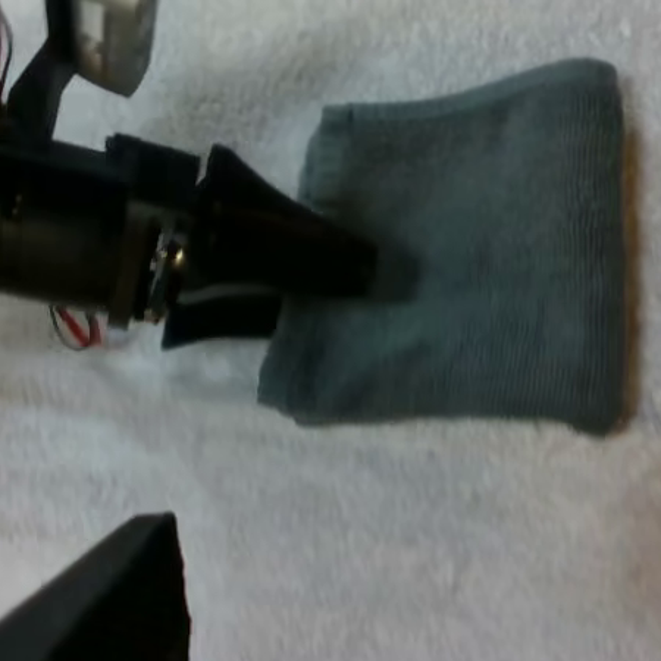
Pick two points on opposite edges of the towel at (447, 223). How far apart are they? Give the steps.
Actual span ~ 14.2 cm
Opposite edges: (440, 416), (452, 96)
Apparent span = sqrt((452 - 440)**2 + (416 - 96)**2) = 320 px
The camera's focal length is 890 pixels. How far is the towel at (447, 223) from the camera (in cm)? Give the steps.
Depth = focal length * actual span / apparent span = 890 * 14.2 / 320 = 39.5 cm
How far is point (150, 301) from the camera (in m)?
0.32
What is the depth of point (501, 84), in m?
0.39
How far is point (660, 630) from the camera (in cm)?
32.8
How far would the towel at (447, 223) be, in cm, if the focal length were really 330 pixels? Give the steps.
Depth = focal length * actual span / apparent span = 330 * 14.2 / 320 = 14.6 cm
